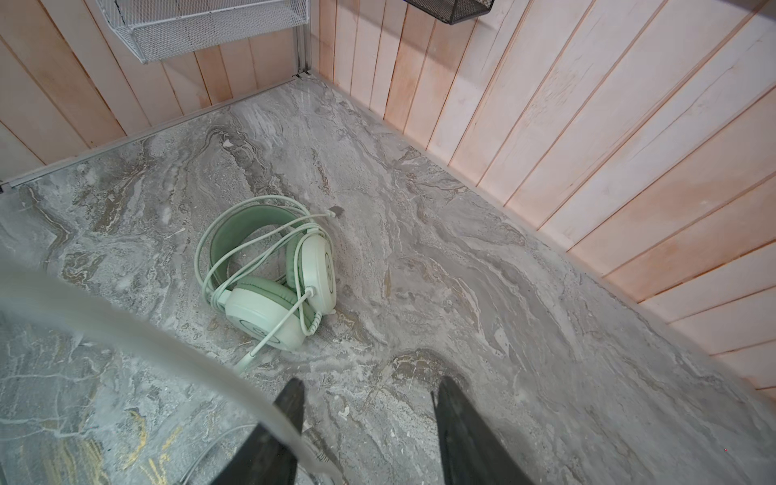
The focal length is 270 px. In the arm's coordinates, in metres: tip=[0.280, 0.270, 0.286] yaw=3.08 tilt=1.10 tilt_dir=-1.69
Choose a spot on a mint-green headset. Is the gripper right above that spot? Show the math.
Mint-green headset: pixel (276, 310)
Where the gripper would land: (338, 430)
Gap right in the image ≈ -0.074 m
Gap up in the image ≈ 0.095 m
Image right, in the arm's axes = (cos(yaw), sin(yaw)) = (cos(3.08), sin(3.08)) = (-0.998, 0.062)
Image up, in the arm's axes = (-sin(yaw), cos(yaw)) = (-0.062, -0.998)
Move = gap right × image right + gap up × image up = -0.074 × (-0.998, 0.062) + 0.095 × (-0.062, -0.998) = (0.068, -0.099) m
Goal = tip + move = (0.280, 0.270) + (0.068, -0.099) = (0.348, 0.171) m
Length of the move = √(0.068² + (-0.099)²) = 0.120 m
Lined up (within 0.02 m)? 0.120 ≥ 0.02, so no
